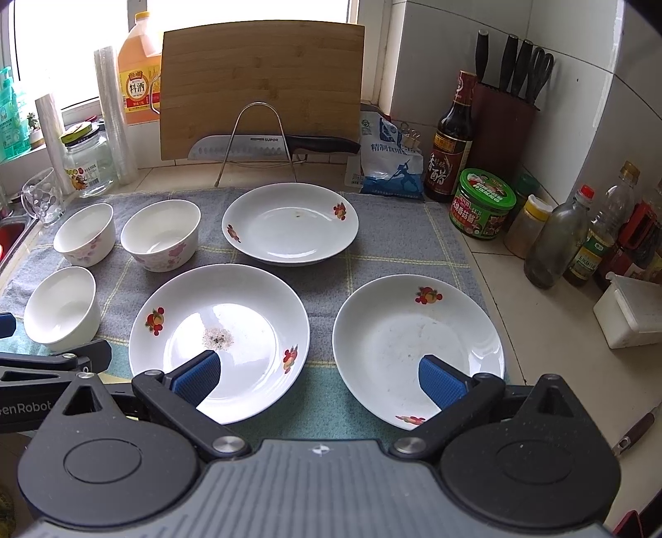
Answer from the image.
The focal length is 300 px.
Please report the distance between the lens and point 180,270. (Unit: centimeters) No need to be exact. Roughly 37 cm from the viewpoint.
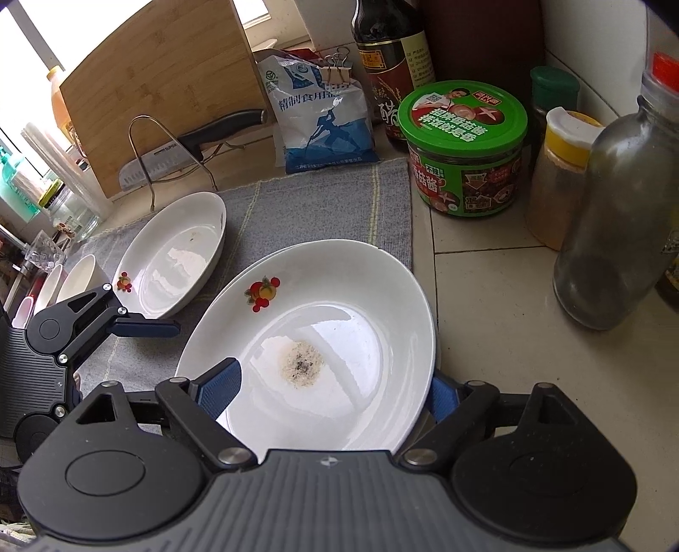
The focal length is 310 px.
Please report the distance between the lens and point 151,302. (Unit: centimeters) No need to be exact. Roughly 32 cm from the viewpoint.
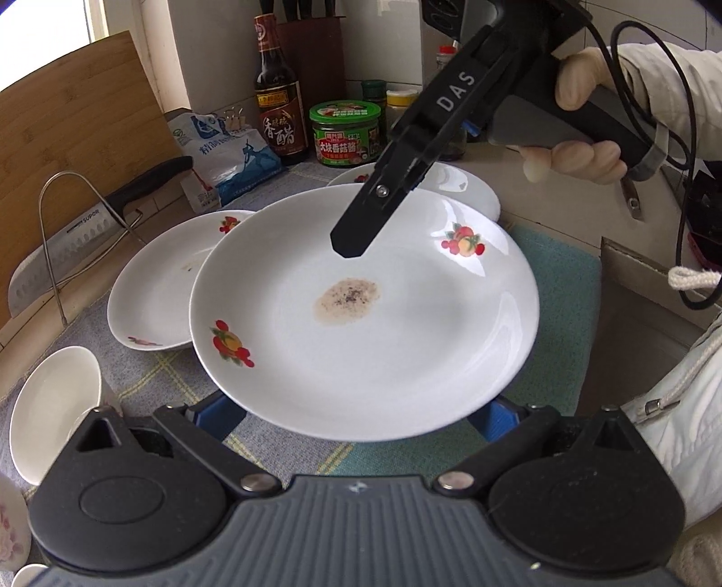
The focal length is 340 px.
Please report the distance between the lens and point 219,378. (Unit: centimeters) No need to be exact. Roughly 12 cm from the viewpoint.
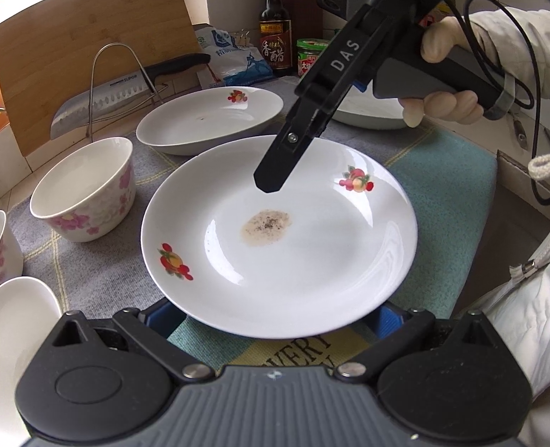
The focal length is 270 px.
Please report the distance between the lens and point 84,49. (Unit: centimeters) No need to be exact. Roughly 26 cm from the viewpoint.
